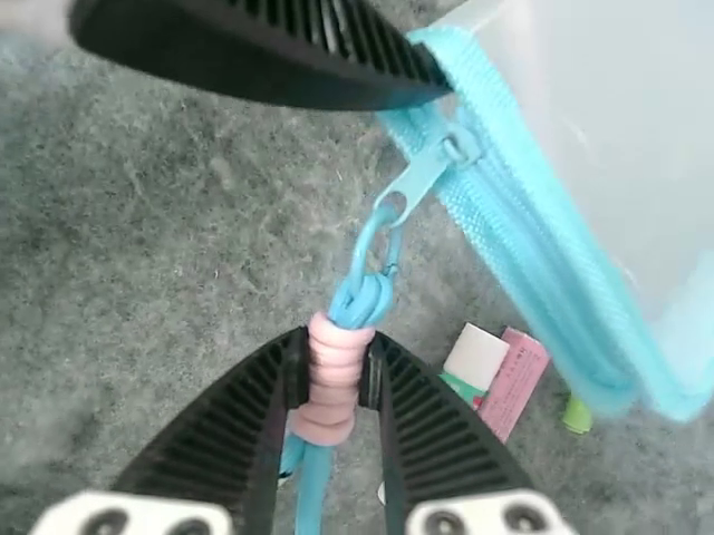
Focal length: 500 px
distance from camera to the spot at pixel x=643, y=430: 22.9 cm.
range to the spot at pixel x=102, y=326: 19.7 cm.
depth of the spot at pixel x=7, y=77: 18.6 cm.
the spot at pixel x=567, y=410 camera range: 22.3 cm.
camera distance difference the spot at pixel x=624, y=509 vs the spot at pixel x=328, y=57: 14.6 cm.
